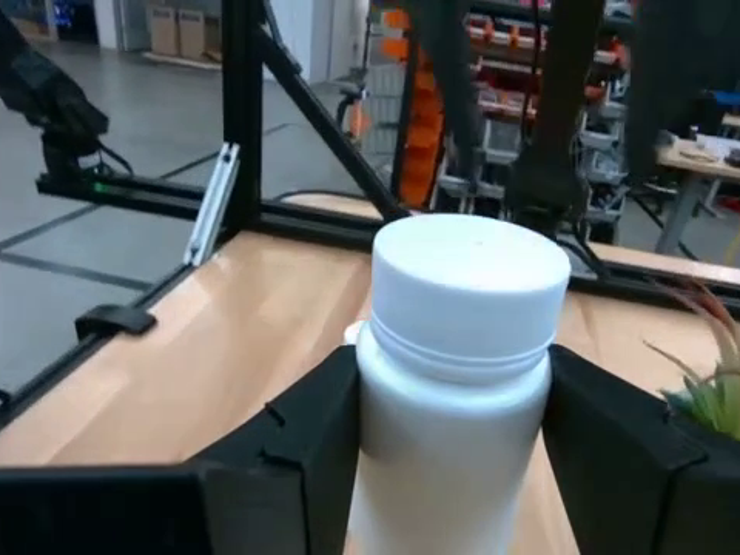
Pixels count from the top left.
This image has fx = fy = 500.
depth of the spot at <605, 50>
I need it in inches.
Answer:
About 72.3 in.
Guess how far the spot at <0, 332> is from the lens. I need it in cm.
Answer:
About 175.6 cm.
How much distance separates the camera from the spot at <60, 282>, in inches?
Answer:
About 82.1 in.
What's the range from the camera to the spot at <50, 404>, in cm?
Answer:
About 34.9 cm.
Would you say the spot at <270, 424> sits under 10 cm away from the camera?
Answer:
Yes.
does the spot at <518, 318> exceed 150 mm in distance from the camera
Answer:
No.
